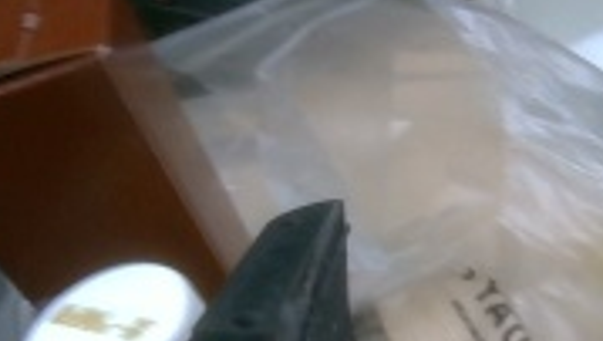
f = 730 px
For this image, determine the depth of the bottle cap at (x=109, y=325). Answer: Looks like 129 mm.
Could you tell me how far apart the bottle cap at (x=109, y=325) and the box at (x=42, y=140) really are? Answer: It's about 63 mm.
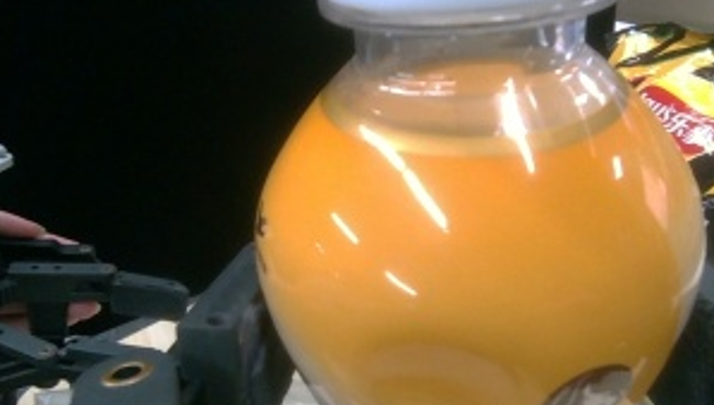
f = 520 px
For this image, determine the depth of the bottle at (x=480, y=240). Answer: Looks like 56 mm.
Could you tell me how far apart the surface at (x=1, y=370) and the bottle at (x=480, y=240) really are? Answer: It's about 252 mm.
